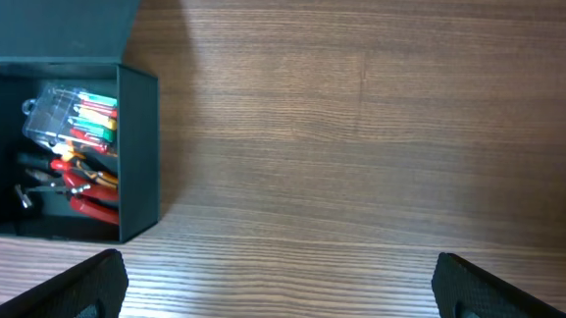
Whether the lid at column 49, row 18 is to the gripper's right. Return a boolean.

False

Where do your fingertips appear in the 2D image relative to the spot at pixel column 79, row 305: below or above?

The fingertips appear above the spot at pixel column 79, row 305 in the 2D image.

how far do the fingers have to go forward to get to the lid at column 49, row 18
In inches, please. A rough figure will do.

Something like 11 inches.

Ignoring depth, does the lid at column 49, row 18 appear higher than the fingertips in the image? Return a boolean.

True.

